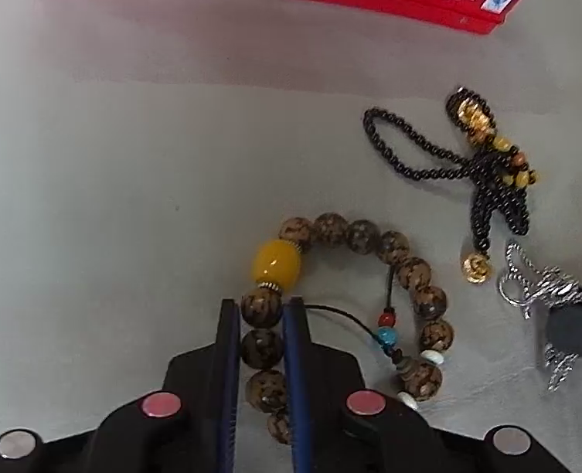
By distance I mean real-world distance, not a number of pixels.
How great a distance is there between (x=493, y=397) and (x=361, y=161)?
10.2 centimetres

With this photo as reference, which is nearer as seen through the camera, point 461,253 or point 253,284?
point 253,284

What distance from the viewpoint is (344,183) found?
166 mm

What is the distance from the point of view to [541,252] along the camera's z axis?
0.632 ft

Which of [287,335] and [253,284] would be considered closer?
[287,335]

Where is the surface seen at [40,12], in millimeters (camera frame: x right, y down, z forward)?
(-94, -83, 146)

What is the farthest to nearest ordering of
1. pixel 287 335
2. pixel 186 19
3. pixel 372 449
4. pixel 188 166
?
pixel 186 19 > pixel 188 166 > pixel 287 335 > pixel 372 449

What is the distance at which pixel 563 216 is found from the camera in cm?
20.8

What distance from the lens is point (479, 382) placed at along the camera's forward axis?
15.9 cm

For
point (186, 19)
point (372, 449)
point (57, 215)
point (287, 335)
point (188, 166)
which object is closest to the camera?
point (372, 449)

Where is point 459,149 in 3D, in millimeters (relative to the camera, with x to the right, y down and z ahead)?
(73, -36, 194)

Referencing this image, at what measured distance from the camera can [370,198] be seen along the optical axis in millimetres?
168

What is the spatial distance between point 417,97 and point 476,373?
117 mm

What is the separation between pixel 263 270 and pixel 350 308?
33mm

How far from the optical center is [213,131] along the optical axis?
0.155 m

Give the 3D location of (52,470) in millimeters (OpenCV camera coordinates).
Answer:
(-40, 41, 66)

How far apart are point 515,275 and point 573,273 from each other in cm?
4.5

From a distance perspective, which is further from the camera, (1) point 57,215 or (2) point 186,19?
(2) point 186,19

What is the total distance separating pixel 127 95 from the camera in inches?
5.81

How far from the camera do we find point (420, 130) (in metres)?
0.189

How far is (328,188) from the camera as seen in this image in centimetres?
16.3

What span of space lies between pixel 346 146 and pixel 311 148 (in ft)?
0.049

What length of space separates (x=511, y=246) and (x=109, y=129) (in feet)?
0.535
